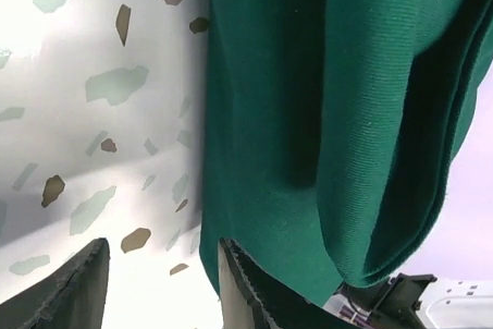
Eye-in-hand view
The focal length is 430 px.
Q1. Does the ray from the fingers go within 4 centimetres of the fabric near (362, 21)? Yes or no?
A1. no

